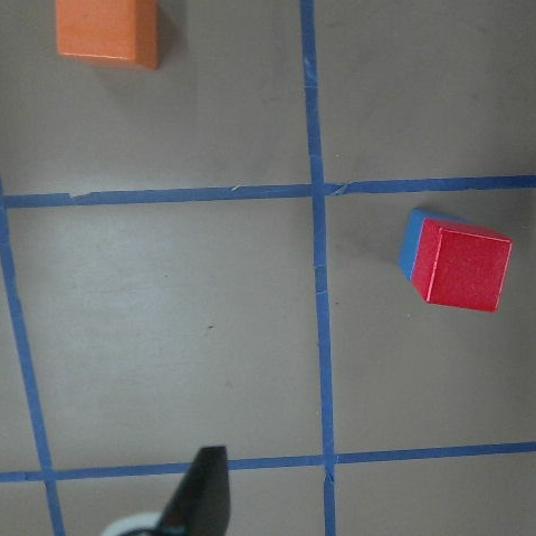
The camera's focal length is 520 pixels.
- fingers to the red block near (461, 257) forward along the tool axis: 172 millimetres
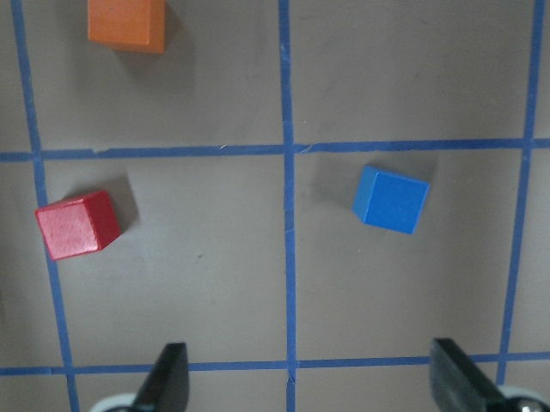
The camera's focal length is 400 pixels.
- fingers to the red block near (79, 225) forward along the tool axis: 196 millimetres
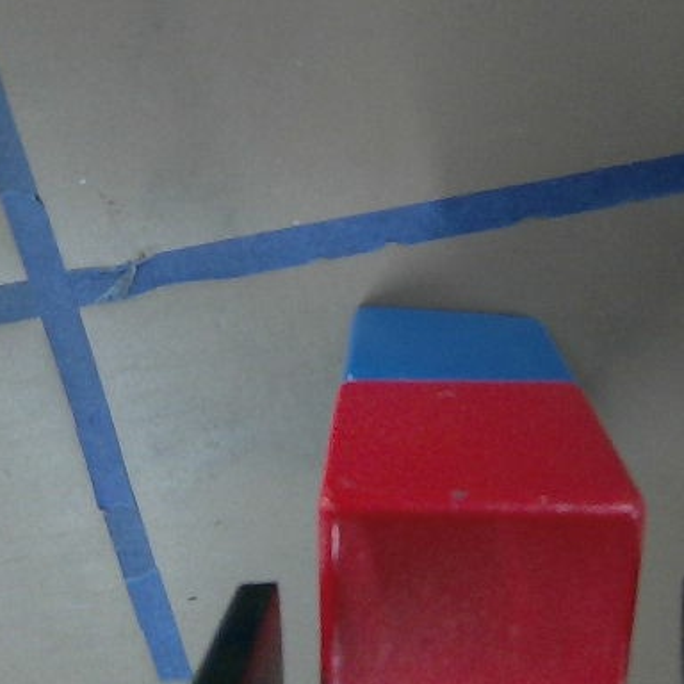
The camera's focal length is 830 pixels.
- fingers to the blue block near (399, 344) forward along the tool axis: 31 millimetres
